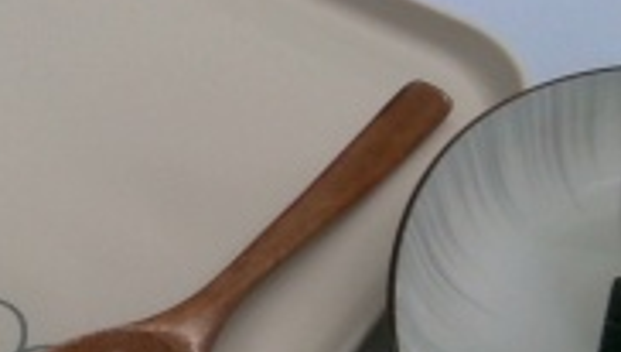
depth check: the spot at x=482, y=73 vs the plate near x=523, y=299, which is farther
spot at x=482, y=73

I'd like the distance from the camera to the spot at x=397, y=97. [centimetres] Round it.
23

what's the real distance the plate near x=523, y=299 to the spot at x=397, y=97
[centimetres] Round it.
7

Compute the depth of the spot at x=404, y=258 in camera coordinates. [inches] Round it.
6

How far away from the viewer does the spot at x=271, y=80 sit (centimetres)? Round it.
24

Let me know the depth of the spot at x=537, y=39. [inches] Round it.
11

